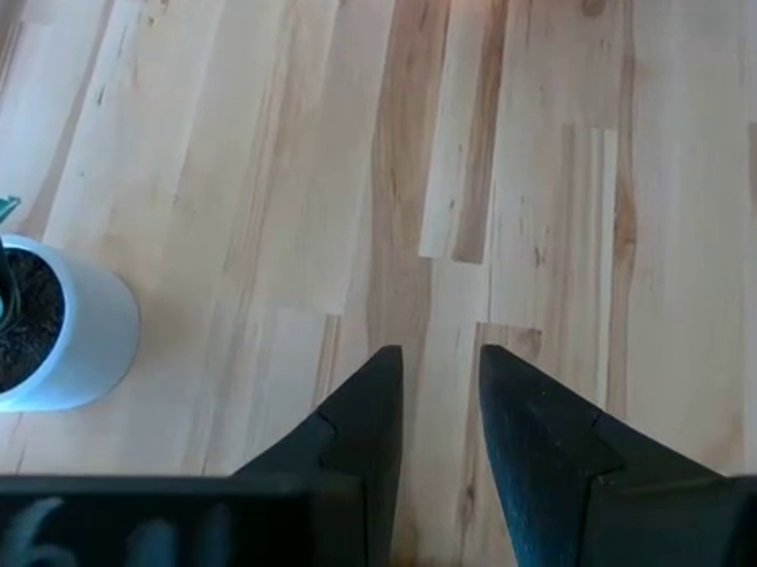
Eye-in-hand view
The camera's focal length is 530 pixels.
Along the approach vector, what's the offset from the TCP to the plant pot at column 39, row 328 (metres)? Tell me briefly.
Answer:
About 0.165 m, forward only.
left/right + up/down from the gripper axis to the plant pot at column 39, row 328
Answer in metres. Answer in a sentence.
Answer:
Move 0.210 m left and 0.068 m down.
